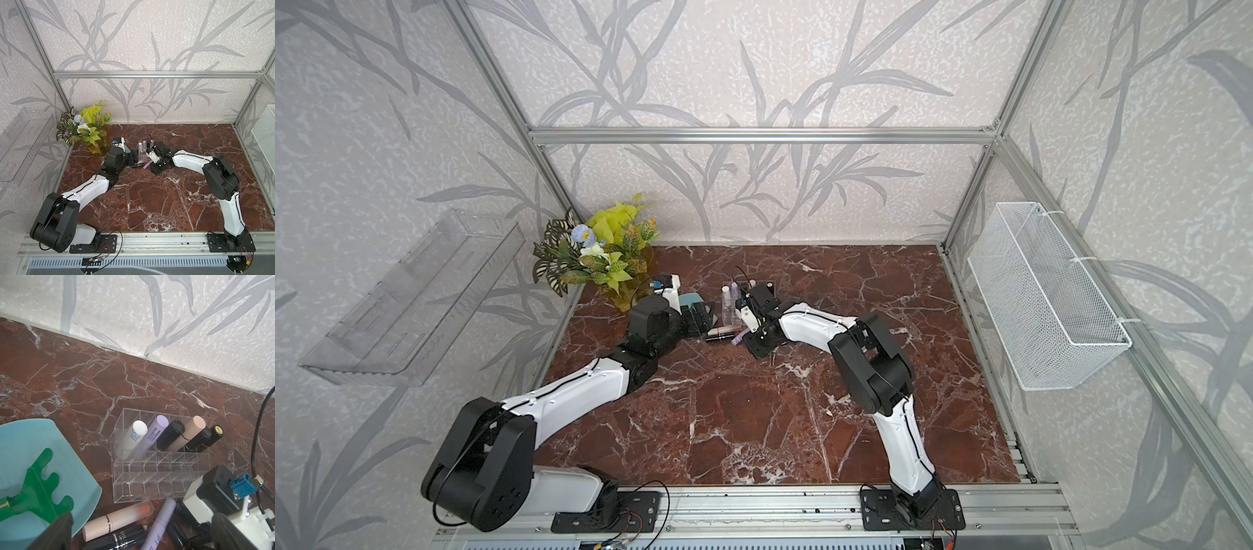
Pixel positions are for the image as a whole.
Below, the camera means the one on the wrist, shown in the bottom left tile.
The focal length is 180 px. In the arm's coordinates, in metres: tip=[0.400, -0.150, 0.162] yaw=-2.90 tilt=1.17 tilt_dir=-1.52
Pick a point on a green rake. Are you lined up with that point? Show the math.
Green rake: pixel (34, 493)
Going straight down, the gripper lands at: (90, 548)
Error right in the picture ≈ -0.068 m
Error up in the picture ≈ 0.046 m
Picture right, in the arm's axes = (cos(yaw), sin(yaw)) = (cos(-2.90), sin(-2.90)) = (-0.971, -0.239)
Picture up, in the arm's axes = (-sin(yaw), cos(yaw)) = (0.239, -0.971)
Move = error right · picture right + error up · picture up = -0.068 · (-0.971, -0.239) + 0.046 · (0.239, -0.971) = (0.077, -0.028) m
Target = tip + move = (0.400, -0.150) + (0.077, -0.028) = (0.477, -0.178) m
Length of the move = √(0.077² + (-0.028)²) = 0.082 m
Lined up (within 0.02 m)? 0.082 ≥ 0.02, so no
